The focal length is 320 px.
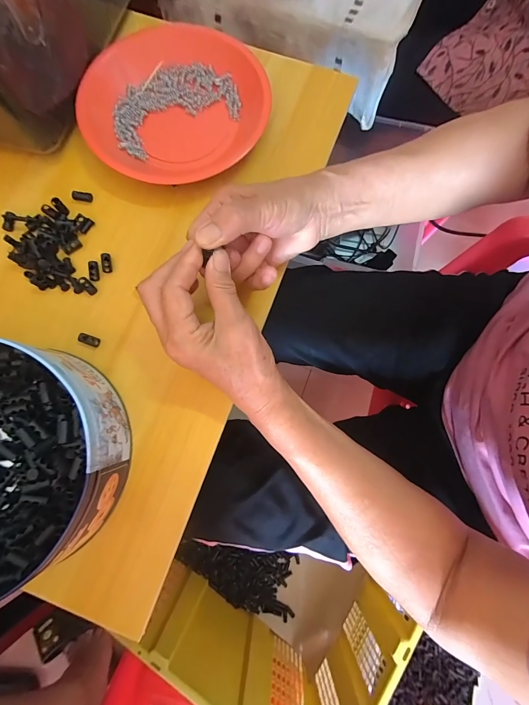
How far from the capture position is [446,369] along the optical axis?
396mm

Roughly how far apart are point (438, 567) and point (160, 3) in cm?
76.7

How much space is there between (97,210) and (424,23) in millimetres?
685

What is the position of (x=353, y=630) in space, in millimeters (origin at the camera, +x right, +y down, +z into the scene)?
(169, 529, 601)

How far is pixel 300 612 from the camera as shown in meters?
0.694

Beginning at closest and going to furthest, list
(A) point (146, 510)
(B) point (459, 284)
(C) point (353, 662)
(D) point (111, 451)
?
(D) point (111, 451)
(A) point (146, 510)
(B) point (459, 284)
(C) point (353, 662)

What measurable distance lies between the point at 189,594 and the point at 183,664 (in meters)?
0.152

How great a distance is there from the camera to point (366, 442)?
45.7cm

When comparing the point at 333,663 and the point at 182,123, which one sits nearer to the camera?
the point at 182,123

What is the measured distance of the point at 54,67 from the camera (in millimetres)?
298

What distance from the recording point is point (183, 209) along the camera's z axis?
33.1 cm

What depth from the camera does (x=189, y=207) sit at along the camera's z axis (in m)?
0.331

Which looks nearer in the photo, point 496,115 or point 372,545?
point 372,545

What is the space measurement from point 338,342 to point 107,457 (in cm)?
26.2

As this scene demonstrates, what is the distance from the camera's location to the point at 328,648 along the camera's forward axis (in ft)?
2.069

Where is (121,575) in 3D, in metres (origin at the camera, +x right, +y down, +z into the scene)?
(-0.122, 0.189, 0.268)

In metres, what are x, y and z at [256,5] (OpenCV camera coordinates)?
(-0.011, -0.477, 0.434)

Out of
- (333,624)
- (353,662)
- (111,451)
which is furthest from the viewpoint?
(333,624)

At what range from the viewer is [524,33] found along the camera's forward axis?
0.484m

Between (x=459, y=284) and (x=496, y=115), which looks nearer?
(x=496, y=115)

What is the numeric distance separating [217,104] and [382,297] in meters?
0.291

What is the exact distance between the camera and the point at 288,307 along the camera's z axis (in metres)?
0.350

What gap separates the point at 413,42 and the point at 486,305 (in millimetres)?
465
